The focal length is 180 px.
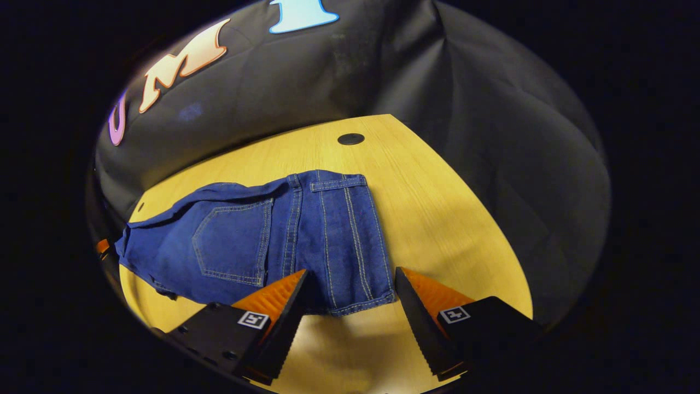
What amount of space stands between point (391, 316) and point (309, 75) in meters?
0.565

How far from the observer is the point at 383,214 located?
21.4 cm

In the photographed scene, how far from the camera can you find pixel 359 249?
160 mm

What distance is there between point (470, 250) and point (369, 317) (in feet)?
0.445

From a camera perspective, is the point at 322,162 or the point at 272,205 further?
the point at 322,162

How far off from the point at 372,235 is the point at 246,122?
0.488 metres

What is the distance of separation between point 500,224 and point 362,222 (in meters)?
0.580

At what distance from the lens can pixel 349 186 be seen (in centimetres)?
21.7

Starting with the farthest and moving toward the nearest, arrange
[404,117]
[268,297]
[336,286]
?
[404,117] → [336,286] → [268,297]

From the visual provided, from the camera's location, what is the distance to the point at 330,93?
409 millimetres

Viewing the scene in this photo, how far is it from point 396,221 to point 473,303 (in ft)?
0.482

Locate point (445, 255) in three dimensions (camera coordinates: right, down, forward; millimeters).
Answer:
(103, 65, 162)

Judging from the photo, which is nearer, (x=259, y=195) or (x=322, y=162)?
(x=259, y=195)

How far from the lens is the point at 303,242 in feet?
0.565

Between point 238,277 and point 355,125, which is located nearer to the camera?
point 238,277

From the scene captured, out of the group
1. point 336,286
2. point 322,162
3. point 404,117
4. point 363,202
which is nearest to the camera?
point 336,286

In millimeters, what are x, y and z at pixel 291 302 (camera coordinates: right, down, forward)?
(-36, 71, 89)

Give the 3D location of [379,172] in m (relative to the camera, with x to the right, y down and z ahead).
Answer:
(0.047, -0.054, 0.278)

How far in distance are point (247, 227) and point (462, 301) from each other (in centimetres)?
23.5

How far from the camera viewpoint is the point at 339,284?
136 mm

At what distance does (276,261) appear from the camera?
16.2 centimetres

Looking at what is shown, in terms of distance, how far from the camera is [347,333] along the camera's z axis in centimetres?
11.3

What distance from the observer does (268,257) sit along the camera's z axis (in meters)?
0.167
